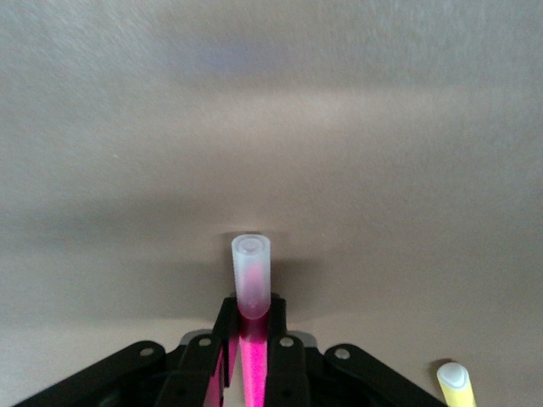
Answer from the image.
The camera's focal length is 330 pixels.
So how far is pixel [114, 372] from the pink marker seen at [252, 271]?
[A] 5.8 centimeters
[B] 3.7 centimeters
=> [A] 5.8 centimeters
Need depth of the pink marker seen at [252, 271] from the camera.
[A] 13.4 centimeters
[B] 28.2 centimeters
=> [A] 13.4 centimeters
Which is nearest the camera out of pixel [103, 156] and pixel [523, 345]?
[A] pixel [103, 156]
[B] pixel [523, 345]
=> [A] pixel [103, 156]
Give me the range from the camera to pixel [65, 49].
[A] 10.5 centimeters
[B] 5.5 centimeters
[C] 2.9 centimeters
=> [A] 10.5 centimeters
quick q: pixel [432, 91] under 5 centimeters from the cam?
[A] No
[B] Yes
=> [A] No
Could you estimate how far pixel [469, 220] is from the camera?
[A] 13.6 centimeters
[B] 21.6 centimeters
=> [A] 13.6 centimeters
What's the range from the camera to pixel [114, 372]?
[A] 9.9 centimeters
[B] 15.6 centimeters
=> [A] 9.9 centimeters
How much distance separates the camera from pixel [176, 94]?
[A] 6.5 centimeters
[B] 11.1 centimeters
=> [B] 11.1 centimeters
